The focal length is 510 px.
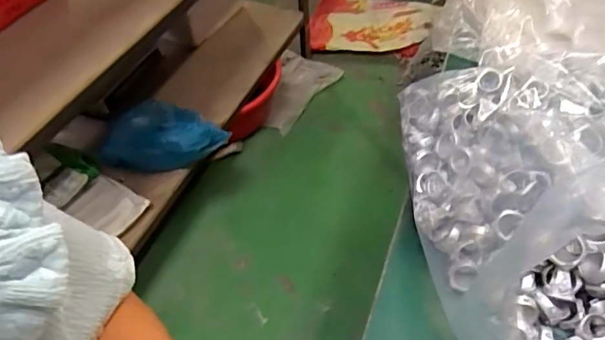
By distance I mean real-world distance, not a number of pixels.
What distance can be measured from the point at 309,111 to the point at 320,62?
9.46 inches

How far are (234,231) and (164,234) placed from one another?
0.18m

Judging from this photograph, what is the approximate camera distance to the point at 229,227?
1345mm

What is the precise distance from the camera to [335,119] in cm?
151.5

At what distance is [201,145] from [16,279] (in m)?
0.93

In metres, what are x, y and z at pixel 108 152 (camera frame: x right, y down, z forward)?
(-0.445, -0.041, 1.176)

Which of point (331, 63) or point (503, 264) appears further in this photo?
point (331, 63)

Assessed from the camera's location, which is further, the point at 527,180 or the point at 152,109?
the point at 152,109

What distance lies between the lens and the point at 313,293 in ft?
4.00

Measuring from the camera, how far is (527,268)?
1.318 ft

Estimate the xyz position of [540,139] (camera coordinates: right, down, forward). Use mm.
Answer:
(211, -27, 454)

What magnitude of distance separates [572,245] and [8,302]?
37.8cm

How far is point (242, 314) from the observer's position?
1.21 meters

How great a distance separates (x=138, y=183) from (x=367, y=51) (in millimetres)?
921

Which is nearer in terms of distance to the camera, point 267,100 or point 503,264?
point 503,264

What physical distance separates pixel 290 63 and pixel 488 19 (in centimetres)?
108.9

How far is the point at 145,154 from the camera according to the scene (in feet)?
3.85

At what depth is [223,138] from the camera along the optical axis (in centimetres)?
118.9

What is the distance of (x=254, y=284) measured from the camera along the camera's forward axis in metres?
1.25

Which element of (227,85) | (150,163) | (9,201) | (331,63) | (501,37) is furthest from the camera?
(331,63)

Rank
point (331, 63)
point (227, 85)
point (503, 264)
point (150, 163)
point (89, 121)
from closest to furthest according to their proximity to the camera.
point (503, 264), point (150, 163), point (89, 121), point (227, 85), point (331, 63)

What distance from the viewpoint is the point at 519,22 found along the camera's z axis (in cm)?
62.0

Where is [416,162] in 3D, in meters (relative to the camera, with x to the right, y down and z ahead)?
(0.108, -0.007, 0.484)
